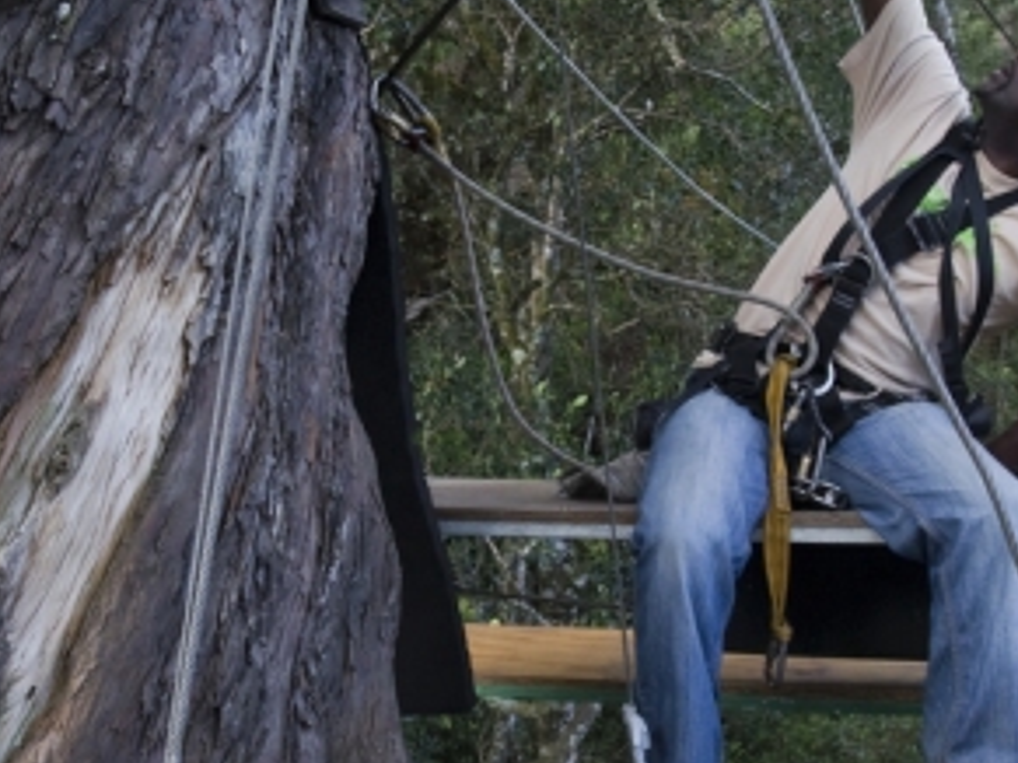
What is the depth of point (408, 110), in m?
2.702
